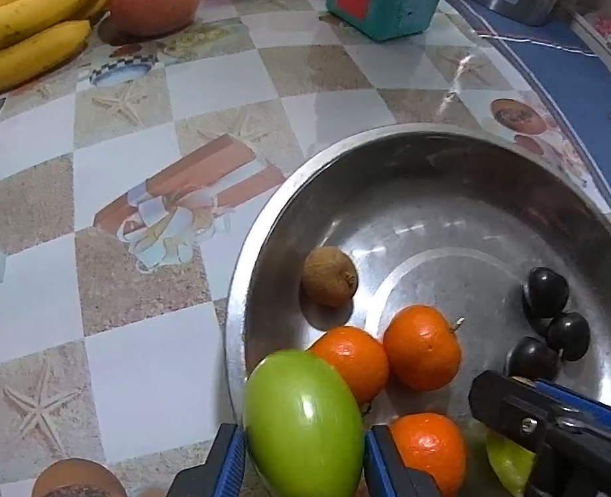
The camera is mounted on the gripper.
Operator: Find the depth of the spot at (297, 115). (Unit: inches) Use a full sentence.
Robot: The camera sees the spot at (297, 115) at a depth of 9.5 inches.
Operator: Of the spot at (265, 71) and the spot at (173, 472), which is a longer way from the camera? Use a full sentence.
Robot: Between the spot at (173, 472) and the spot at (265, 71), the one that lies farther from the camera is the spot at (265, 71).
Operator: From this vantage point, how far off is the spot at (134, 316) (inches)? Use a full sentence.
Robot: The estimated depth of the spot at (134, 316) from the camera is 6.9 inches.
Operator: Compare the depth of the spot at (110, 150) and the spot at (331, 383); which is closer to the camera? Use a full sentence.
Robot: Of the spot at (110, 150) and the spot at (331, 383), the one in front from the camera's view is the spot at (331, 383).
